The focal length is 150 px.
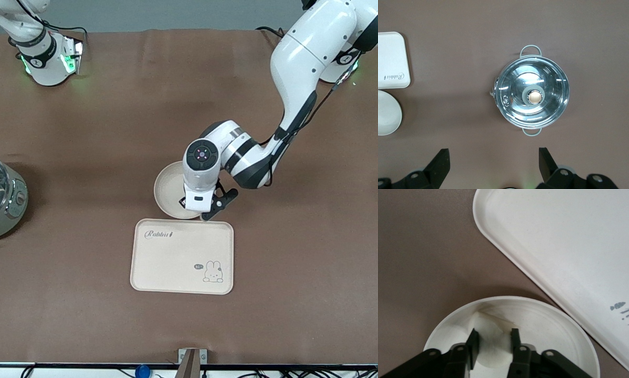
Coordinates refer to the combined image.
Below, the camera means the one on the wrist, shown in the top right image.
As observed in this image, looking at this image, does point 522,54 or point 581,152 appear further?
point 581,152

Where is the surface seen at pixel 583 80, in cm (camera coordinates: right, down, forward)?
(32.0, -5.9, 61.3)

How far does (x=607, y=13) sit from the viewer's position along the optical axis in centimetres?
56.7

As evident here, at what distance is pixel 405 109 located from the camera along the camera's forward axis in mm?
650

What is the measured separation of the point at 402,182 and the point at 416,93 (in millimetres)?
621

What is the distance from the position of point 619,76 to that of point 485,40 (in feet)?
1.82

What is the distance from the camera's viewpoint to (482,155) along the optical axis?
0.68 metres

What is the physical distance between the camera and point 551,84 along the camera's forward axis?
1.837ft

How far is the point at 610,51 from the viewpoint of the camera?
0.59 metres

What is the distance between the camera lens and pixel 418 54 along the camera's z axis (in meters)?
0.61

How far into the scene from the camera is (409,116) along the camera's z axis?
655 mm

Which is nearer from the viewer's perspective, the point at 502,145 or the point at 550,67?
the point at 550,67

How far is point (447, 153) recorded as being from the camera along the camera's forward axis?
0.15 meters

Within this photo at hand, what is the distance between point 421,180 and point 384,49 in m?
0.70

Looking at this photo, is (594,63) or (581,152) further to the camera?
(581,152)

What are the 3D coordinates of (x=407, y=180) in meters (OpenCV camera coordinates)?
(-0.064, 0.056, 0.099)

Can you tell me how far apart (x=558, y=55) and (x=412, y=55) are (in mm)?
586
